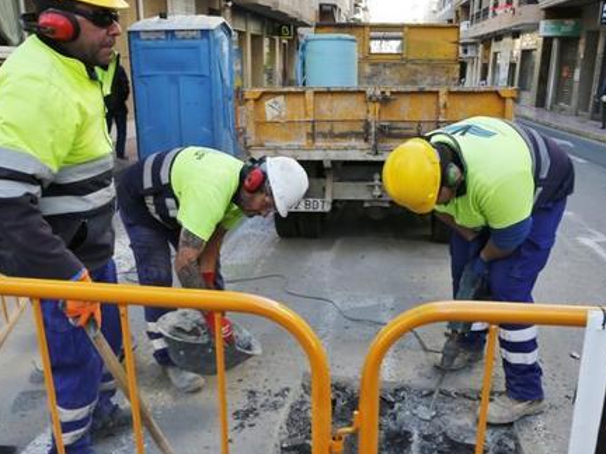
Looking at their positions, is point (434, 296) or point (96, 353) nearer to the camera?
point (96, 353)

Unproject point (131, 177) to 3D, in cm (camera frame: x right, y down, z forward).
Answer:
(-101, -29, 353)

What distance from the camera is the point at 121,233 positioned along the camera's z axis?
658 centimetres

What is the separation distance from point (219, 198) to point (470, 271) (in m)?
1.41

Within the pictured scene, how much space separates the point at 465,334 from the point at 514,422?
0.61 metres

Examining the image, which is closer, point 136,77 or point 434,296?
point 434,296

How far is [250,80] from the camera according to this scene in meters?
23.8

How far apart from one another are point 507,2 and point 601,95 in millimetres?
16676

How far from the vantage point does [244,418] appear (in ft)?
9.92

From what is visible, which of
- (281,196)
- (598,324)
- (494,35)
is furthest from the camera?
(494,35)

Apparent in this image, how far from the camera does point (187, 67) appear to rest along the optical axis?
342 inches

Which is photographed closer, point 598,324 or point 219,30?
point 598,324

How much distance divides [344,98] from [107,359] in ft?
13.8

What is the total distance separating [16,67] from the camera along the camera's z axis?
211cm

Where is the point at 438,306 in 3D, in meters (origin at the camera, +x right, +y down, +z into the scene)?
(0.34, 0.20, 1.46)

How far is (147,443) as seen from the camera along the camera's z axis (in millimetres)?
2830

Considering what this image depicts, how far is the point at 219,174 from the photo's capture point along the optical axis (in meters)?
3.09

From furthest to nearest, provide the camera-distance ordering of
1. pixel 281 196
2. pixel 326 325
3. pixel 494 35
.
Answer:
pixel 494 35 → pixel 326 325 → pixel 281 196

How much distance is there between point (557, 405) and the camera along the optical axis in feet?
10.3

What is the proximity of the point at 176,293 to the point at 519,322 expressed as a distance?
2.85 ft

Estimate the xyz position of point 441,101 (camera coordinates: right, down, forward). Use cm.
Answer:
(133, -120, 569)

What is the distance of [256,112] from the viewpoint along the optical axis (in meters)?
5.82

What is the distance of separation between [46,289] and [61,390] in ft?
3.43
